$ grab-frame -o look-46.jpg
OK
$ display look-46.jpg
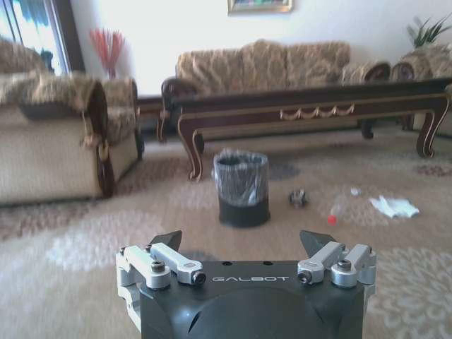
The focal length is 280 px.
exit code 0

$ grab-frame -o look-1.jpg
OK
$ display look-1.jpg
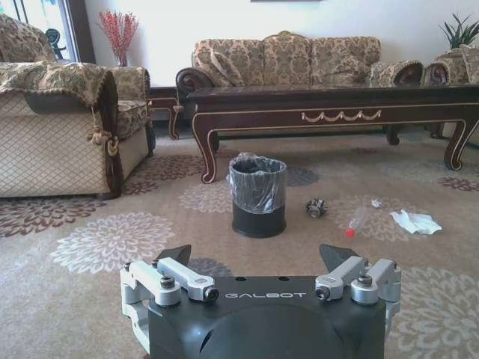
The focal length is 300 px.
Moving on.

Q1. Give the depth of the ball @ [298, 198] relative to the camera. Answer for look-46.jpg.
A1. Roughly 126.2cm from the viewpoint.

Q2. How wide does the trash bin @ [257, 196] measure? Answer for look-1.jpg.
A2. It measures about 20.5cm.

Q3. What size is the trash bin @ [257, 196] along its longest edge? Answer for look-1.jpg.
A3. I make the trash bin @ [257, 196] about 33.8cm.

